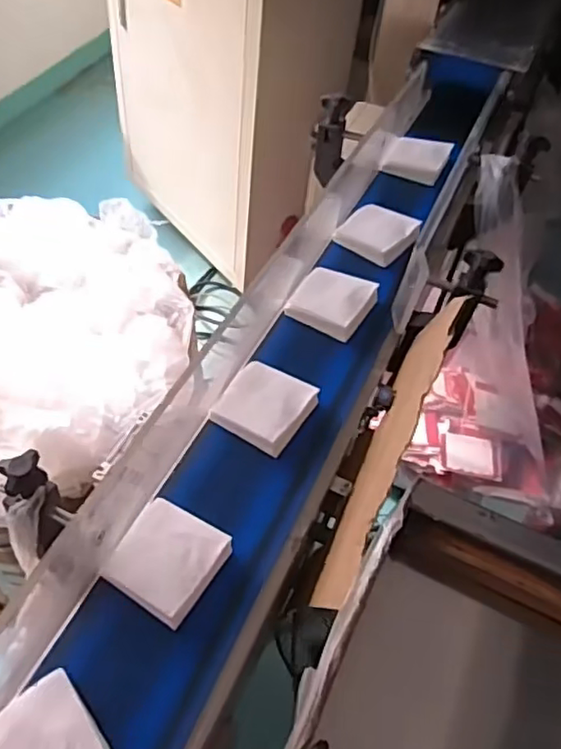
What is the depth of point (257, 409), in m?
0.707
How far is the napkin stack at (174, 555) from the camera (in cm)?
60.7
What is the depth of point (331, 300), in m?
0.824
